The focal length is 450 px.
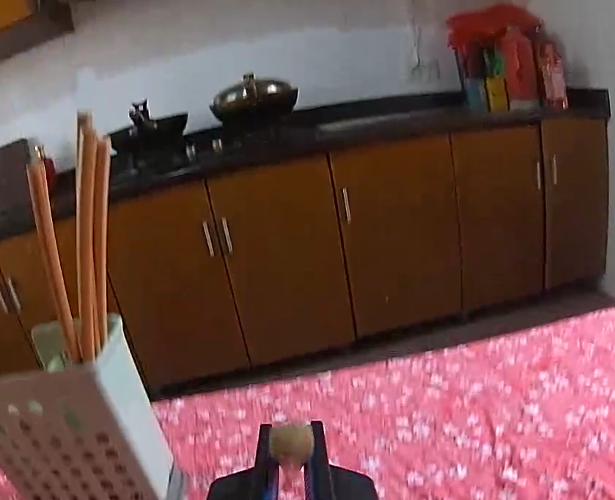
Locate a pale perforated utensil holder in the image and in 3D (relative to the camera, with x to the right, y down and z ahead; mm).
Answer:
(73, 435), at (-144, 109, 233)

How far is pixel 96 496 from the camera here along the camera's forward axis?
0.253 m

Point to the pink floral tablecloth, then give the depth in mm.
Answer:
(550, 435), 290 mm

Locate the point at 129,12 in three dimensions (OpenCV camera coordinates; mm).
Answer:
(-723, -1032, 1620)

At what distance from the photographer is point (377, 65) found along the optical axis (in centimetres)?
185.3

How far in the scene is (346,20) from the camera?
70.10 inches

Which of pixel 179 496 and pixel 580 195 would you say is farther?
pixel 580 195

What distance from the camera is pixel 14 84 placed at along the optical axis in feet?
5.248

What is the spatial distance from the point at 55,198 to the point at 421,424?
5.320 feet

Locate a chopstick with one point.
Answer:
(291, 440)

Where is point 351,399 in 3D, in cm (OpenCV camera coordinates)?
(3.9, 12.9, 37.8)

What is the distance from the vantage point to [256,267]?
4.661ft

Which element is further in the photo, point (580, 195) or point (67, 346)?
point (580, 195)

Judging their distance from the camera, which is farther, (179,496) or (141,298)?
(141,298)

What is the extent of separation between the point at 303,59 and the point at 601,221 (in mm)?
1401

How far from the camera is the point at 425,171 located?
1.424m

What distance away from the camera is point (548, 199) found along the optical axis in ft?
4.993

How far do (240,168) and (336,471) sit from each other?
128.7 cm

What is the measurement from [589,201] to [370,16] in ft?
3.884

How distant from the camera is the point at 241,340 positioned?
1485 mm
